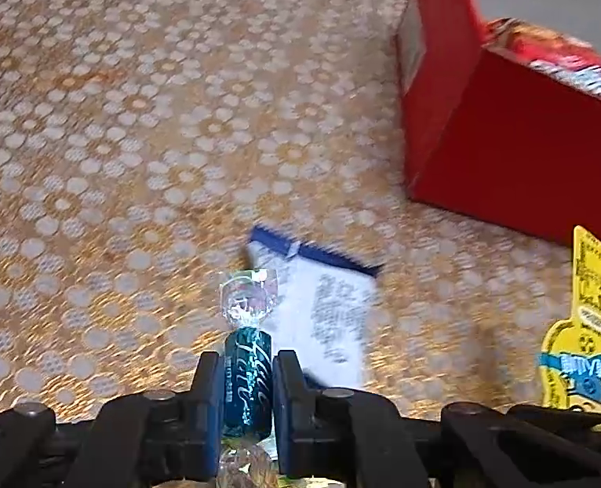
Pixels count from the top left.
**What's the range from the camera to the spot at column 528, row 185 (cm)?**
31.3cm.

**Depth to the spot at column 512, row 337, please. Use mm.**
291mm.

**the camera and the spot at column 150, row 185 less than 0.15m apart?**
Nope.

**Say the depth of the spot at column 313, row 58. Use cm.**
40.9cm.

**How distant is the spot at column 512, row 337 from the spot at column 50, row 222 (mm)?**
239mm.

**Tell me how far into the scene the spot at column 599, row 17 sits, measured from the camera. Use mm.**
427mm.

